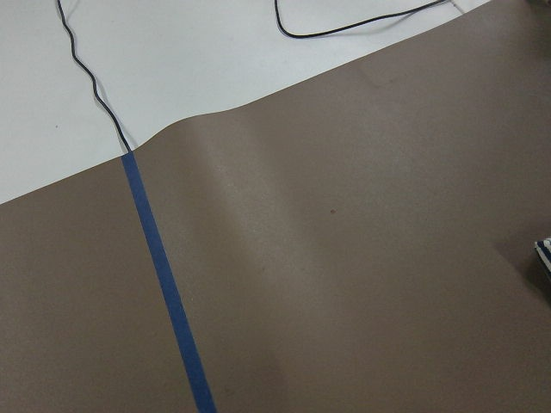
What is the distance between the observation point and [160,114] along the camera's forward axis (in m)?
0.467

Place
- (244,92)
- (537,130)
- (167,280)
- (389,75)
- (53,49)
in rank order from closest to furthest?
1. (167,280)
2. (537,130)
3. (389,75)
4. (244,92)
5. (53,49)

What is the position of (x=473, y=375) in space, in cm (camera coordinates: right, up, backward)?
(11.0, -9.3, -22.2)

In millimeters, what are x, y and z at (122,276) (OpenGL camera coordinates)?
(-104, -46, -271)

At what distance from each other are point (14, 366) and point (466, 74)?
1.254ft

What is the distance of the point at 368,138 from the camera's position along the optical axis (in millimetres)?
298

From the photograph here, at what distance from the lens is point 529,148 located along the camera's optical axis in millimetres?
281

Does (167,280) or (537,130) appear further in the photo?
(537,130)

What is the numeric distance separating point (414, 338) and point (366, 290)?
38mm

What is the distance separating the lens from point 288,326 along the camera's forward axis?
0.244 meters

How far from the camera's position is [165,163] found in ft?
1.006

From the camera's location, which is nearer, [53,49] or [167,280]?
[167,280]

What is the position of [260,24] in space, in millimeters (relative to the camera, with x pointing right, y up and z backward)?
(-20, 238, -517)

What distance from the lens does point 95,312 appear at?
26.2cm

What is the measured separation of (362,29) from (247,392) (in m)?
0.439

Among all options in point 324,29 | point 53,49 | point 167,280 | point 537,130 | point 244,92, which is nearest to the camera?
point 167,280

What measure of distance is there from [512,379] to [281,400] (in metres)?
0.128

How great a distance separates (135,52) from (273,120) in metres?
0.301

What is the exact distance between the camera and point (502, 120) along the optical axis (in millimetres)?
293

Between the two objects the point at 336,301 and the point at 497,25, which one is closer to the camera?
the point at 336,301

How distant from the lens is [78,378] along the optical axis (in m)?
0.245

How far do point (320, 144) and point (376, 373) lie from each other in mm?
161

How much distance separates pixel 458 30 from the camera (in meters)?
0.336
